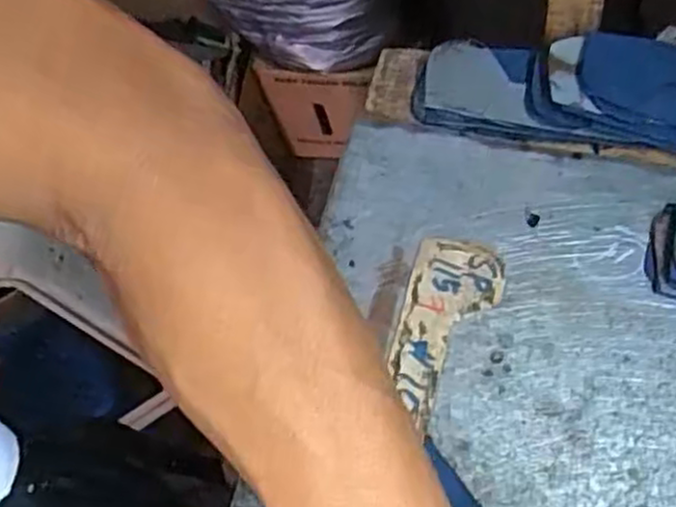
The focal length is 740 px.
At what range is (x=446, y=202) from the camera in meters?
0.479

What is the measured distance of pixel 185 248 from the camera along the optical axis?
226 mm

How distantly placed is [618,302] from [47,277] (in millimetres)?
773

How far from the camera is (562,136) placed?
484mm

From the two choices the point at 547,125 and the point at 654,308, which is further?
the point at 547,125

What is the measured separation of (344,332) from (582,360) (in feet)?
0.756

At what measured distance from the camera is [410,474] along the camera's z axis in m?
0.240

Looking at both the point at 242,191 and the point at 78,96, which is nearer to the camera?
the point at 78,96

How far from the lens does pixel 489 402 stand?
16.39 inches

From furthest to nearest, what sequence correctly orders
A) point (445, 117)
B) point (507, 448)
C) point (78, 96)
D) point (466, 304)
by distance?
point (445, 117)
point (466, 304)
point (507, 448)
point (78, 96)

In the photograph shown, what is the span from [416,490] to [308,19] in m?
1.164

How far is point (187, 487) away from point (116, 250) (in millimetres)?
447

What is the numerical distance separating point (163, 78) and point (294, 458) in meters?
0.122

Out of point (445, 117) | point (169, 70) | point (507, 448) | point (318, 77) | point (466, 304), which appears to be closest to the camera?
point (169, 70)

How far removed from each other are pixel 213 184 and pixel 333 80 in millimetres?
1207

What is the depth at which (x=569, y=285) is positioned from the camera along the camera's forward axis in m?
0.443

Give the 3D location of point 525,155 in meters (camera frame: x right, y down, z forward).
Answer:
(0.126, -0.066, 0.487)

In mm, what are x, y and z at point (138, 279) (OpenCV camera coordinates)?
(-59, 7, 229)

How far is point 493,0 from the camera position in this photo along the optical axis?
4.242ft

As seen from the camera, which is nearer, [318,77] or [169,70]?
[169,70]

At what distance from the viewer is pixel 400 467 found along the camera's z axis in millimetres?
237

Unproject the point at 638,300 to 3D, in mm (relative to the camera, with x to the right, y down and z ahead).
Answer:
(181, 28, 431)

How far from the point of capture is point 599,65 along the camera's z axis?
471 millimetres
